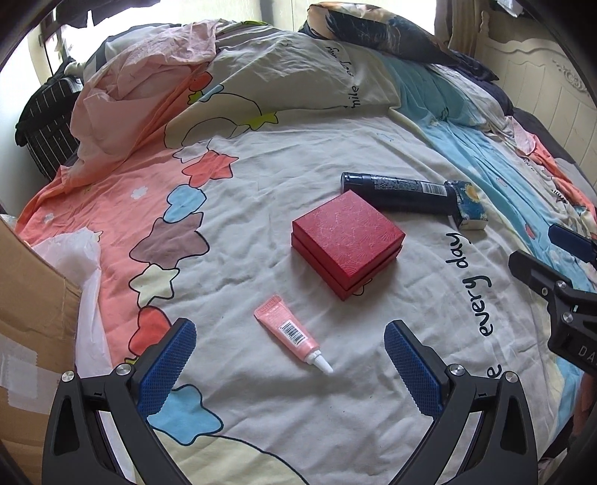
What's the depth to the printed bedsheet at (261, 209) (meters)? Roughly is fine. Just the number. 0.23
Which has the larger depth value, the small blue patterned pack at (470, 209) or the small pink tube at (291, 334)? small blue patterned pack
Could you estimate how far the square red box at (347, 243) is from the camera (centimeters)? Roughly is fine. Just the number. 17
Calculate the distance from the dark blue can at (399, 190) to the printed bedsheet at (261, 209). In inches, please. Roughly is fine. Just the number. 6
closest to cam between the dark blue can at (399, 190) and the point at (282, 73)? dark blue can at (399, 190)
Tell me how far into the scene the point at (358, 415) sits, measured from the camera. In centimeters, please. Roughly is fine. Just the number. 13
